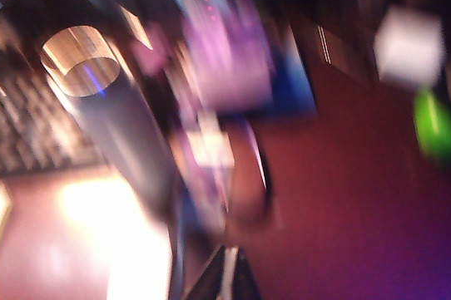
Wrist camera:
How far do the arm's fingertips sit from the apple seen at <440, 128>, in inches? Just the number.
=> 14.9
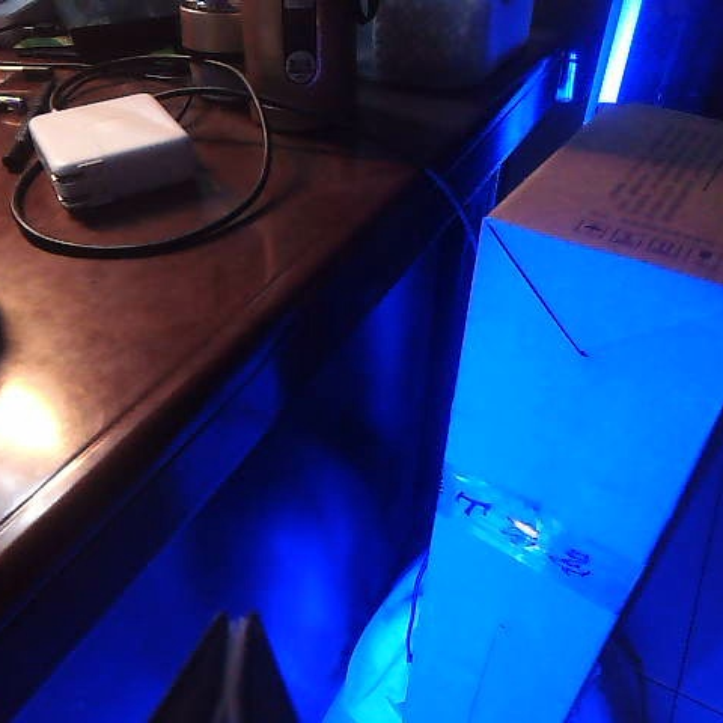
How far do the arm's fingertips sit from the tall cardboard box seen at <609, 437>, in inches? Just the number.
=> 10.8
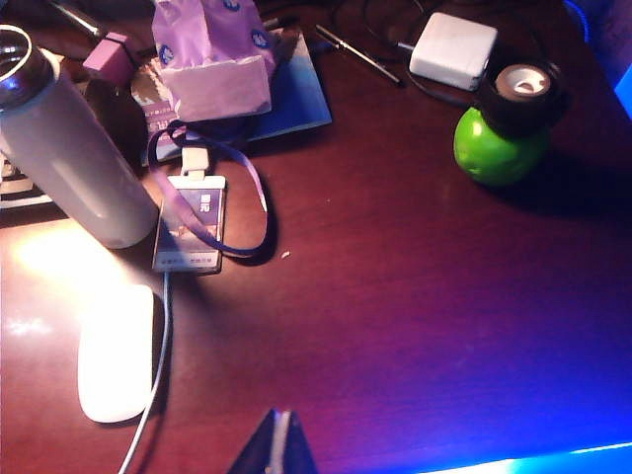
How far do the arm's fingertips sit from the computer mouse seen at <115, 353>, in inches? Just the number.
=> 12.7
